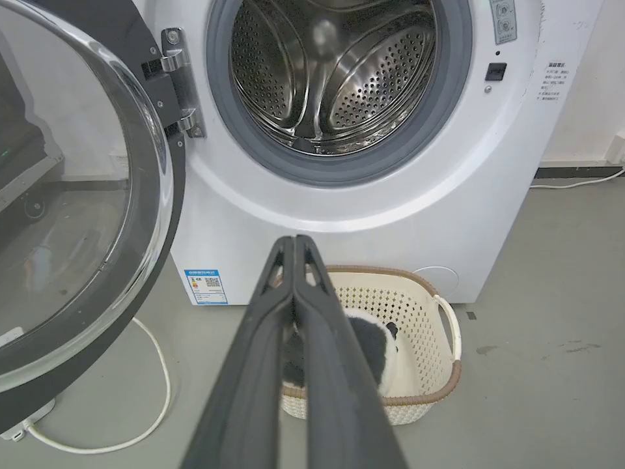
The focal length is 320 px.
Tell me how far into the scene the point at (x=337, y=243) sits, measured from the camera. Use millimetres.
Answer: 564 millimetres.
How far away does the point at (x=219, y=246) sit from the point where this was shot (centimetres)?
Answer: I'd say 57.1 centimetres.
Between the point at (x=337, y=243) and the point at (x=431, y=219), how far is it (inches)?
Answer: About 6.3 inches.
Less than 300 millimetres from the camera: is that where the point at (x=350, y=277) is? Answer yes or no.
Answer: No
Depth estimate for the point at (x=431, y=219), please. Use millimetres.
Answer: Depth: 529 millimetres.
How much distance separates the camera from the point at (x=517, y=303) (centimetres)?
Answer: About 70.7 centimetres from the camera.
